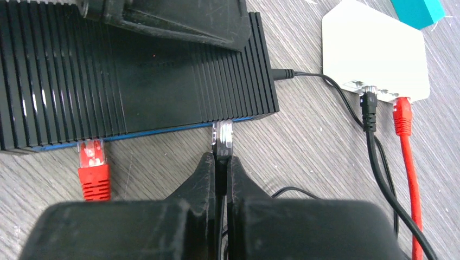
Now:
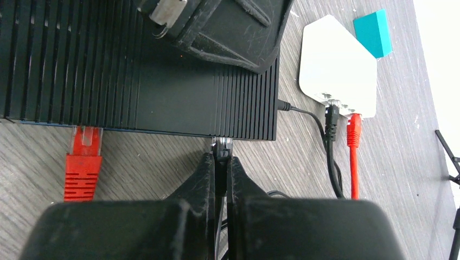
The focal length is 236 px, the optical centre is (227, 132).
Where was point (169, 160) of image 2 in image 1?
[195, 157]
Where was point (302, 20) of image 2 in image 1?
[322, 7]
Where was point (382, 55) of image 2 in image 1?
[430, 23]
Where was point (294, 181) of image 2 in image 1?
[336, 173]
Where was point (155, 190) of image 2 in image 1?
hidden
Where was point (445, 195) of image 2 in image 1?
out of view
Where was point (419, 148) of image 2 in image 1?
out of view
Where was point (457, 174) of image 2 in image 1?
out of view
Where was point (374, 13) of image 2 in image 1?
out of view
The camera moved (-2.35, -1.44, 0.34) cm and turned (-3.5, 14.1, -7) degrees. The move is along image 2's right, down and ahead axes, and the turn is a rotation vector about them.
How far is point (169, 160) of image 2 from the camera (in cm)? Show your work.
Same point in image 1: (195, 157)
Lens distortion: small
With the camera's turn undone = (195, 157) rotated by (3.5, -14.1, 7) degrees = (131, 136)
Disparity in x = 131 - 169 = -38 px
Pixels from centre = 131 - 227 = -96 px
Depth = (focal length * move right - pixels from centre * move ahead) / disparity = (236 * (-2.35) - (-96) * 0.34) / (-38) = (-554.6 - (-32.64)) / (-38) = -521.96 / (-38) = 13.7 cm
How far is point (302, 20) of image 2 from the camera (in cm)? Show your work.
Same point in image 1: (322, 7)
Lens distortion: small
With the camera's turn undone = (322, 7) rotated by (3.5, -14.1, 7) degrees = (276, 7)
Disparity in x = 276 - 302 = -26 px
Pixels from centre = 276 - 227 = 49 px
Depth = (focal length * move right - pixels from centre * move ahead) / disparity = (236 * (-2.35) - 49 * 0.34) / (-26) = (-554.6 - 16.66) / (-26) = -571.26 / (-26) = 22.0 cm
